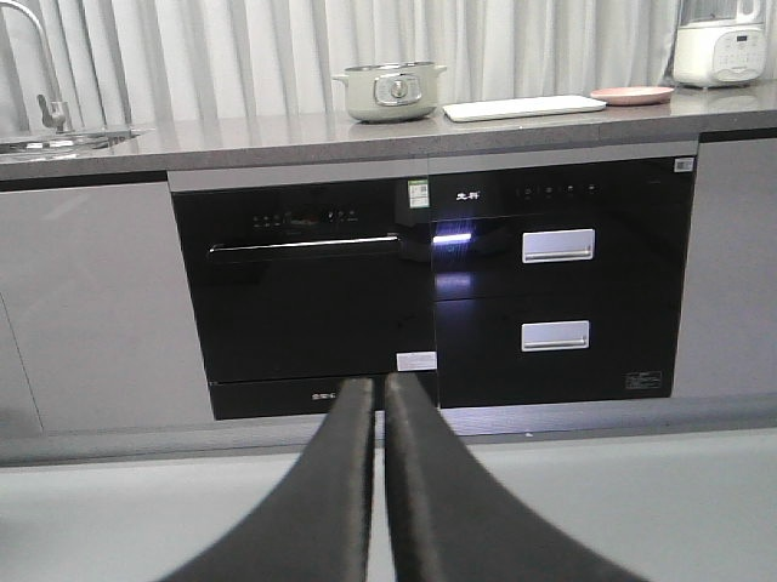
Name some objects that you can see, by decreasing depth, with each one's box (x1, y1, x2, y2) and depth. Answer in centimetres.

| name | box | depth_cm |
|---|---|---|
| silver faucet | [0, 0, 73, 133] | 174.4 |
| white rice cooker | [673, 0, 767, 87] | 162.7 |
| metal sink | [0, 129, 141, 160] | 153.8 |
| white cutting board | [443, 95, 607, 122] | 152.7 |
| silver cooking pot | [333, 62, 447, 121] | 147.8 |
| pink plate | [590, 86, 674, 105] | 147.5 |
| black built-in oven | [174, 178, 437, 420] | 144.8 |
| black built-in oven | [430, 158, 693, 407] | 144.4 |

